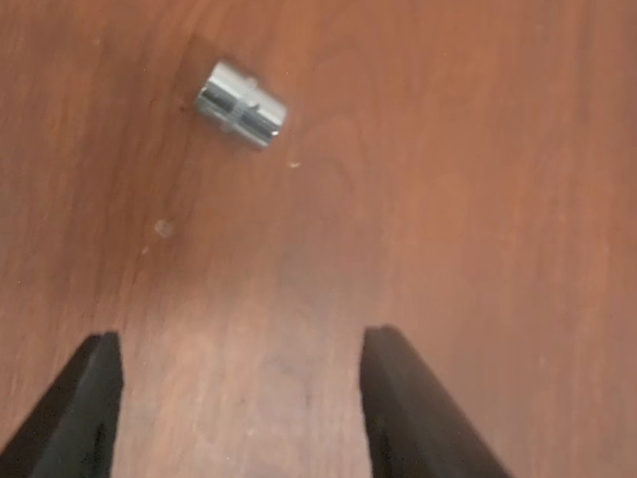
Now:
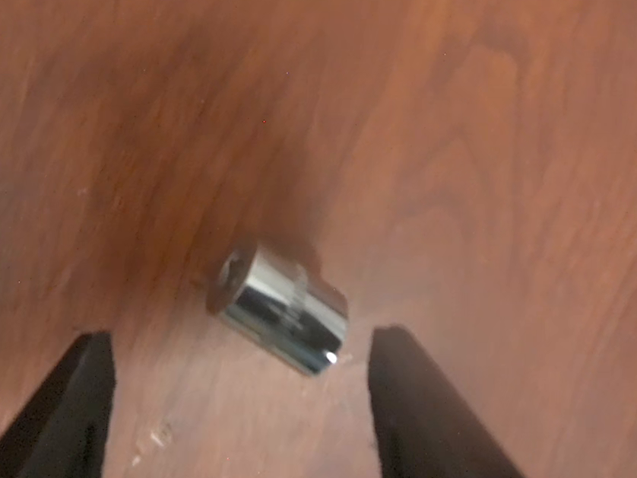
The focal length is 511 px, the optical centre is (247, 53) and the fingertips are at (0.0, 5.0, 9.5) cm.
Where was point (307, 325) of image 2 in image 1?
[256, 116]
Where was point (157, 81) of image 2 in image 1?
out of view
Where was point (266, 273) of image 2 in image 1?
[224, 74]
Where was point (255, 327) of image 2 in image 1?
[217, 110]
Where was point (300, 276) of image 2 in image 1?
[250, 81]
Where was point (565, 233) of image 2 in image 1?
[441, 68]
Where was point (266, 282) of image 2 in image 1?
[224, 81]
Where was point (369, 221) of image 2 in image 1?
[299, 59]
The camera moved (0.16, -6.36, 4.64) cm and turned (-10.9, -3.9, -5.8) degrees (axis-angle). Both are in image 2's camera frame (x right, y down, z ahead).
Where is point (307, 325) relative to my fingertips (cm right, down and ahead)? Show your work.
Match in image 1: (256, 116)
Lens distortion: small
With the camera's turn undone = (256, 116) rotated by (10.9, 3.9, 5.8) degrees = (289, 21)
Shift in y = 21 − 325 = -304 px
Pixels from centre = 21 − 53 = -32 px
Depth = (focal length × move down − pixels from centre × move ahead) / shift = (511 × (-6.36) − (-32) × 4.64) / (-304) = (-3249.96 − (-148.48)) / (-304) = -3101.48 / (-304) = 10.2 cm
Right of the camera ≈ 1.2 cm
Down from the camera ≈ 5.1 cm
Offset = (right, down, depth) − fingertips = (1.2, 5.1, 10.2) − (0.0, 5.0, 9.5) = (1.2, 0.1, 0.7) cm
Between the fingers? maybe
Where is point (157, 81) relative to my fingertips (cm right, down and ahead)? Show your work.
Match in image 1: out of view, so can't triangulate
Estimated depth ≈ 10.7 cm
Right of the camera = (x − centre x) × depth / focal length = (157 − 247) × 10.7 / 511 = -1.9 cm
Down from the camera = (y − centre y) × depth / focal length = (81 − 53) × 10.7 / 511 = 0.6 cm
Offset = (right, down, depth) − fingertips = (-1.9, 0.6, 10.7) − (0.0, 5.0, 9.5) = (-1.9, -4.4, 1.2) cm
Between the fingers? no
